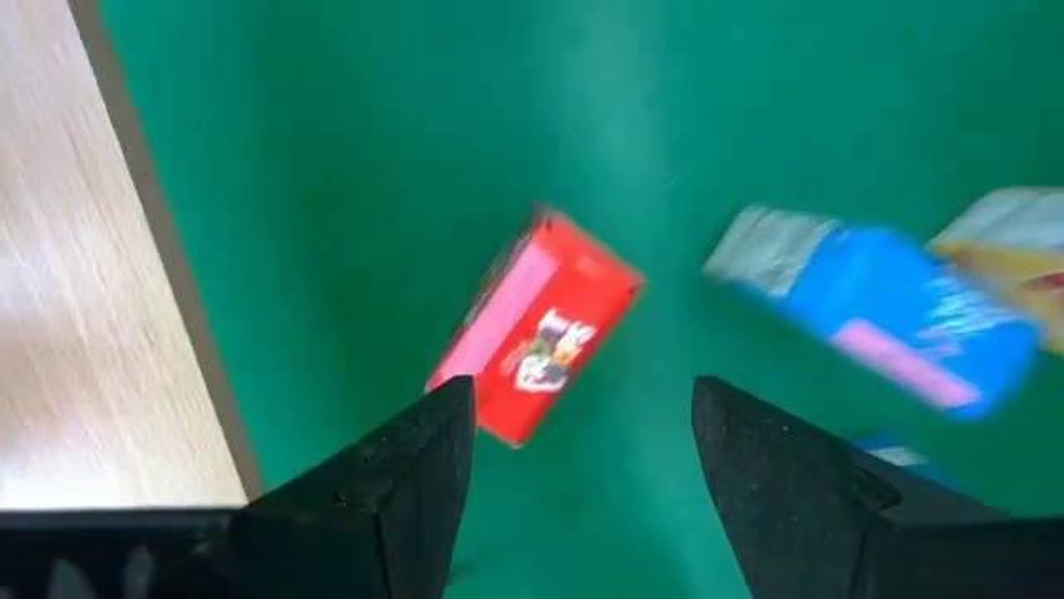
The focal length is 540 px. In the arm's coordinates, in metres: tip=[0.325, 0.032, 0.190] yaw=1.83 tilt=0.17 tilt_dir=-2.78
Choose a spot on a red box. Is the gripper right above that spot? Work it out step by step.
Red box: pixel (559, 290)
Where the gripper would land: (572, 325)
Error right in the image ≈ -0.004 m
Error up in the image ≈ 0.011 m
Image right, in the arm's axes = (cos(yaw), sin(yaw)) = (cos(1.83), sin(1.83)) = (-0.256, 0.967)
Image up, in the arm's axes = (-sin(yaw), cos(yaw)) = (-0.967, -0.256)
Move = error right × image right + error up × image up = -0.004 × (-0.256, 0.967) + 0.011 × (-0.967, -0.256) = (-0.010, -0.007) m
Target = tip + move = (0.325, 0.032) + (-0.010, -0.007) = (0.315, 0.025) m
Length of the move = √((-0.010)² + (-0.007)²) = 0.012 m
Lined up (within 0.02 m)? 0.012 < 0.02, so yes
